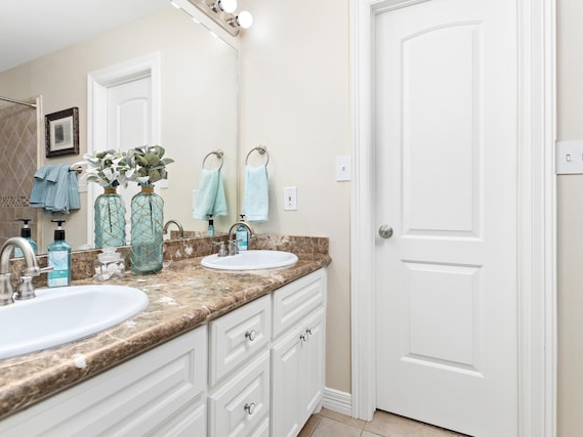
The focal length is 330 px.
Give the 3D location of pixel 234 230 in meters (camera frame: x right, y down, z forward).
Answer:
(-0.31, 0.07, 1.76)

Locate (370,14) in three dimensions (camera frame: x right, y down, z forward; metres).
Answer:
(0.37, -0.97, 1.58)

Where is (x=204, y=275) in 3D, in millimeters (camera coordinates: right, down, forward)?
(-317, 208, 1185)

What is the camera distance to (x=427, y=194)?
155 cm

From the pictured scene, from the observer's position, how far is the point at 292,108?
1.74 meters

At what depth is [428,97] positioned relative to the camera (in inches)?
60.8

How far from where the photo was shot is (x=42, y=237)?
39.8 inches

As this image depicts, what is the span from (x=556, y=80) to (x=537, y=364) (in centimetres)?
111

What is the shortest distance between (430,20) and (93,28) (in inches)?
55.7

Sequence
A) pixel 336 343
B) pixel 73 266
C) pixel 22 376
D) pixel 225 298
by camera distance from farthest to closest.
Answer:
pixel 336 343 > pixel 73 266 > pixel 225 298 > pixel 22 376

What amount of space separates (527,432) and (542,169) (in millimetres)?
1052

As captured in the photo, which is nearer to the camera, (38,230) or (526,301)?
(38,230)

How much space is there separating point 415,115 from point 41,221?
1560 millimetres

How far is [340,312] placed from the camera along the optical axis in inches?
64.4

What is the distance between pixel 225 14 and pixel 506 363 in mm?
2202

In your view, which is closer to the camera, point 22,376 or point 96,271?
point 22,376

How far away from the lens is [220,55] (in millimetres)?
1812

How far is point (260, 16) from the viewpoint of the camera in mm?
1832

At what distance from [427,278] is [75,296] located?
55.3 inches

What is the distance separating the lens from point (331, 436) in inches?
57.3

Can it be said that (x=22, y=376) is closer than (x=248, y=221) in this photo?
Yes

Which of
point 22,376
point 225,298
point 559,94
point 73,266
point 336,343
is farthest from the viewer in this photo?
point 336,343

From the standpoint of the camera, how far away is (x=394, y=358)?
1621mm
